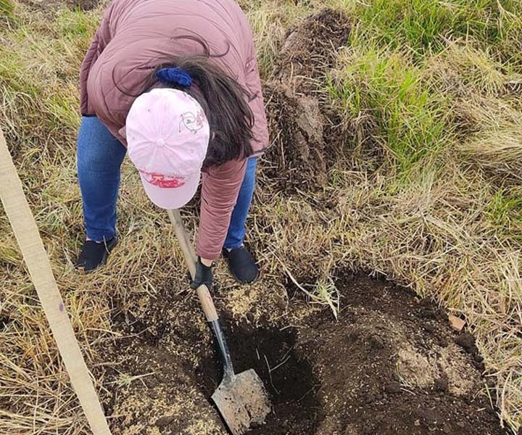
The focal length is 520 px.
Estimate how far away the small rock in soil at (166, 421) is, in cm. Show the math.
Opposite edges: (157, 426), (173, 416)
Physical size ≈ 6.5 cm
Size in the image = √((173 - 157)² + (426 - 416)²) = 19 px
Depth = focal length · physical size / size in the image = 520 · 6.5 / 19 = 177.9 cm
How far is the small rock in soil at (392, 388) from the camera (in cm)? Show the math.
Opposite edges: (384, 387), (400, 387)
Physical size ≈ 5.6 cm
Size in the image = 400 - 384 = 16 px
Depth = focal length · physical size / size in the image = 520 · 5.6 / 16 = 182.0 cm
